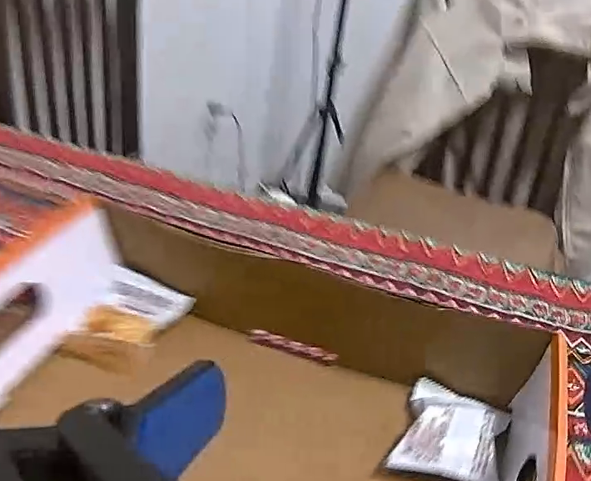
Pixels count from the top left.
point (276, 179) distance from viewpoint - 198.2 centimetres
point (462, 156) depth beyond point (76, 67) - 15.7 centimetres
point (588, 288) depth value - 49.8 centimetres
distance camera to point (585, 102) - 99.6 centimetres
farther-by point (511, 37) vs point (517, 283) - 50.5 centimetres
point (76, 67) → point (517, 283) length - 82.2 centimetres
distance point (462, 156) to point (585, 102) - 26.0 centimetres
